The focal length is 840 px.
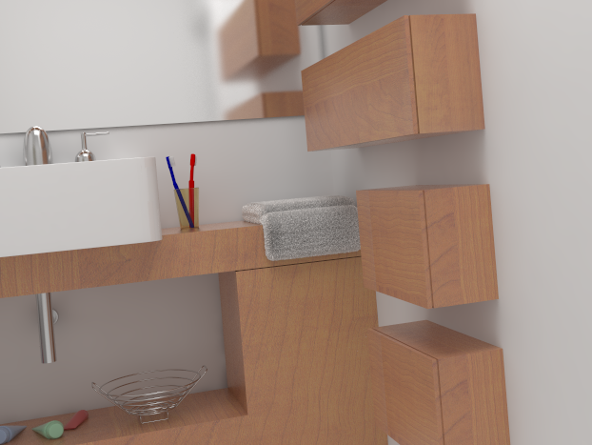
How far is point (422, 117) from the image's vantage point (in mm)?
1717

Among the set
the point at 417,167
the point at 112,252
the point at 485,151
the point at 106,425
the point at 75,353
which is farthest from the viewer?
the point at 75,353

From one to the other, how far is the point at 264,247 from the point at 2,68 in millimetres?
974

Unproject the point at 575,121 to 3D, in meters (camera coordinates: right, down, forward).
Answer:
(0.48, -0.17, 1.42)

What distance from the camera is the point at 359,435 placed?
2.57 meters

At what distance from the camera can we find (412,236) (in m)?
1.78

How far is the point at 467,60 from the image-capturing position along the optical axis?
1.74 m

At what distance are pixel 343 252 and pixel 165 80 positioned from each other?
0.81 meters

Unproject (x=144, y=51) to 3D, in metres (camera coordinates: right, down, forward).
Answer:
(-0.48, -0.54, 2.72)

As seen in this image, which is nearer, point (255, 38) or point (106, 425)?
point (106, 425)

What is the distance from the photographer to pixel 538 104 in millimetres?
1533

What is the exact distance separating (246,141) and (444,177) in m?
1.00

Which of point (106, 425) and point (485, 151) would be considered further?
point (106, 425)

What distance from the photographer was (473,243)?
5.76 feet

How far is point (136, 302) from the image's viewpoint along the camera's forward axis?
2750 mm

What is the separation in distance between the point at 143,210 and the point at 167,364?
0.76 metres

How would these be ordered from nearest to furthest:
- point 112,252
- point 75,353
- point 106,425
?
point 112,252 → point 106,425 → point 75,353

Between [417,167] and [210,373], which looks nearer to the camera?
[417,167]

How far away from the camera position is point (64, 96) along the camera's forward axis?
266 cm

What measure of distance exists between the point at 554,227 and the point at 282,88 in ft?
4.84

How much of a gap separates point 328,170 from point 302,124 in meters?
0.18

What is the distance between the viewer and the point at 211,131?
110 inches

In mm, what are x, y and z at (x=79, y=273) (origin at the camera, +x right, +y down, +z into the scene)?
(-584, 137, 2357)
